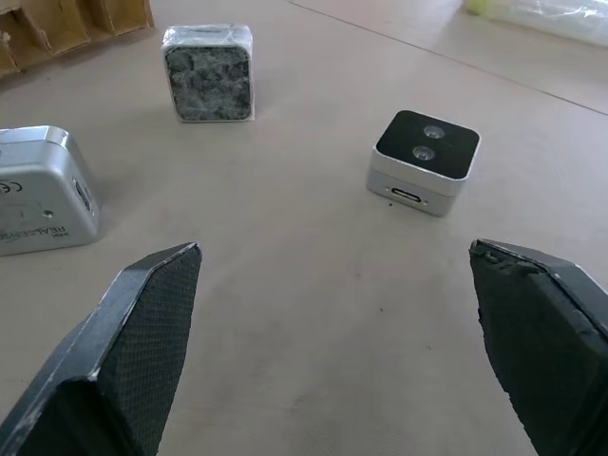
What's the camera's distance to pixel (58, 28)?
A. 0.543 metres
B. 0.352 metres
C. 0.228 metres
C
Looking at this photo, what's the depth of pixel (591, 325)?
A. 0.060 metres
B. 0.041 metres
A
Depth estimate for pixel (263, 165), please.
A. 0.391 metres
B. 0.573 metres
C. 0.183 metres
D. 0.267 metres
C
Tell me how far it is between pixel (263, 165) and pixel (58, 28).
A. 0.319 metres
B. 0.087 metres
C. 0.167 metres
D. 0.609 metres
C
